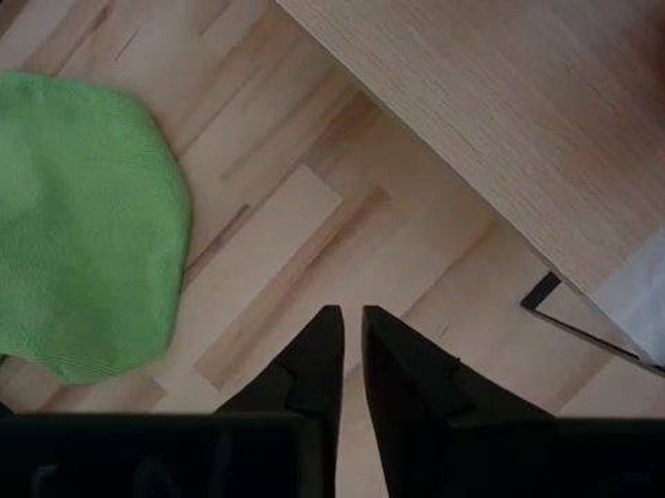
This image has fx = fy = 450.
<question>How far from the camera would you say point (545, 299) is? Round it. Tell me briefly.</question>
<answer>In camera coordinates, point (545, 299) has a depth of 34 centimeters.</answer>
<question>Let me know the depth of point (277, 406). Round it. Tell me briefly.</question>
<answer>Along the camera's viewing axis, point (277, 406) is 6 centimeters out.</answer>
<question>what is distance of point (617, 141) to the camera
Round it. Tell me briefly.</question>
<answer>From where the picture was taken, point (617, 141) is about 19 centimeters away.</answer>
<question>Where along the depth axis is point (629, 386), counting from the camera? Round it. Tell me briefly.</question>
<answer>The distance from the camera to point (629, 386) is 34 centimeters.</answer>
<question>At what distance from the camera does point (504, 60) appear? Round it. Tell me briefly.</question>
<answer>In camera coordinates, point (504, 60) has a depth of 19 centimeters.</answer>
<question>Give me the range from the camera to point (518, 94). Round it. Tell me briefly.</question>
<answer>Point (518, 94) has a depth from the camera of 19 centimeters.</answer>
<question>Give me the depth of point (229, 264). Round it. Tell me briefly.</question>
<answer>From the viewpoint of this photo, point (229, 264) is 34 centimeters away.</answer>
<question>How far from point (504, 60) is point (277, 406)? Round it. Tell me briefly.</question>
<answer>Point (504, 60) lies at a distance from point (277, 406) of about 18 centimeters.</answer>
